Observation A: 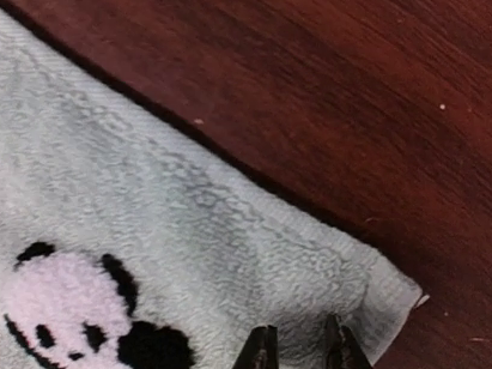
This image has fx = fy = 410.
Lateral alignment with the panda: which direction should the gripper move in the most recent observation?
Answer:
Left
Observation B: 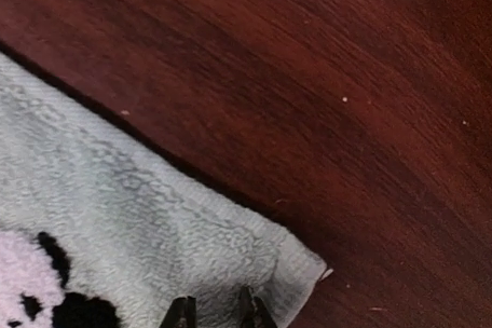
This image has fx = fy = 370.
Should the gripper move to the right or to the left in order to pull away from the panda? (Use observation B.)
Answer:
Right
